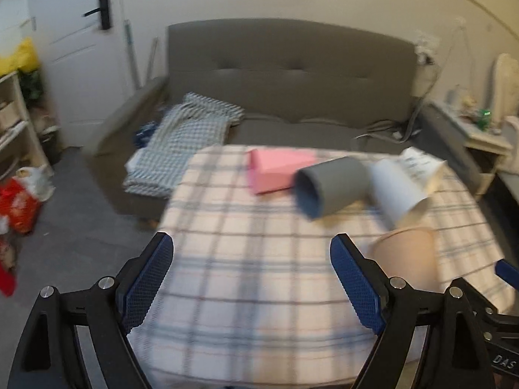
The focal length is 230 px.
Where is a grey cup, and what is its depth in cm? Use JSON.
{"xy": [327, 187], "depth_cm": 26.8}
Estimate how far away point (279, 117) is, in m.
0.982
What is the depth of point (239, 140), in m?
0.843
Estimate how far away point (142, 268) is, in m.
0.078
